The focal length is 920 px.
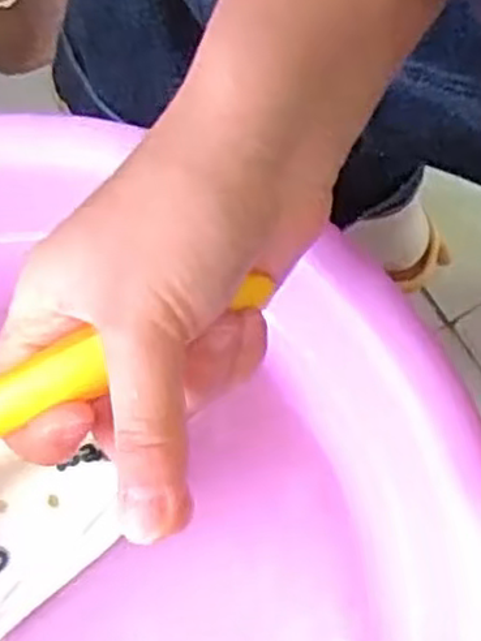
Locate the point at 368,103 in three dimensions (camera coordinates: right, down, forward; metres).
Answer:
(0.037, -0.063, 0.261)

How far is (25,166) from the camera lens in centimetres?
40.4

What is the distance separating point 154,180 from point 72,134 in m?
0.19

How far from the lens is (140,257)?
0.744 feet

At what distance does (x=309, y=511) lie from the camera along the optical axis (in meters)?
0.51

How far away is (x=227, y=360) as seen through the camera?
25.8 centimetres

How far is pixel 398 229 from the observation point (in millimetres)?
661

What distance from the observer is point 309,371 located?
0.43 m

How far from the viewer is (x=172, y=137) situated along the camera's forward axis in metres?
0.24

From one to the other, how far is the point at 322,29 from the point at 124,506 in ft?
0.44

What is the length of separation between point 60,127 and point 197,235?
196 mm

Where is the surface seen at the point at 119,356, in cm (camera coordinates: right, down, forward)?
(-3.1, 0.9, 23.6)

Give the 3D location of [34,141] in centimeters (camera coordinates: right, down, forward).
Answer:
(-9.0, -7.9, 40.0)

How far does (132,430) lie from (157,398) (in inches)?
0.44

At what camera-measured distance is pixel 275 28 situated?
23.4 centimetres

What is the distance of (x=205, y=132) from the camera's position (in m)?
0.23
